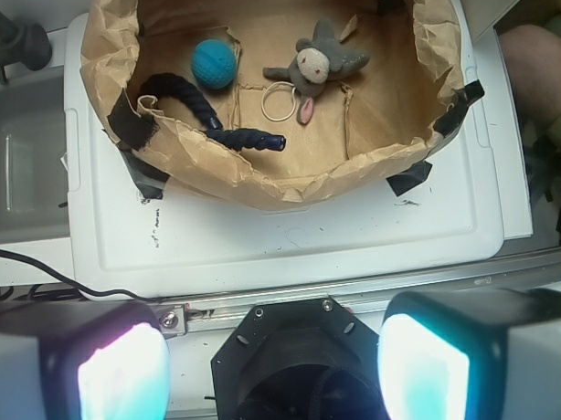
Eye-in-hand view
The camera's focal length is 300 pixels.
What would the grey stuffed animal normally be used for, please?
Playing or cuddling
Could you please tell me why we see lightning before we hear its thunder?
Light travels much faster through air than sound does.
What's the distance from my viewpoint to the point at (199, 56)? Reply in plain English.
Maybe 0.246 m.
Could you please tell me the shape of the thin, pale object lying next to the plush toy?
A round ring
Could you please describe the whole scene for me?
The camera looks down on a white surface with an opened brown paper container held in place by pieces of black tape. Inside it are a few small items, including a grey stuffed animal, a blue ball, a dark twisted rope-like object and a pale ring. Along the bottom edge are black gripper parts with bright, glowing pads on either side, and part of a person is visible at the upper right.
depth of the point at (369, 95)
Reply in plain English.
That's 0.289 m.
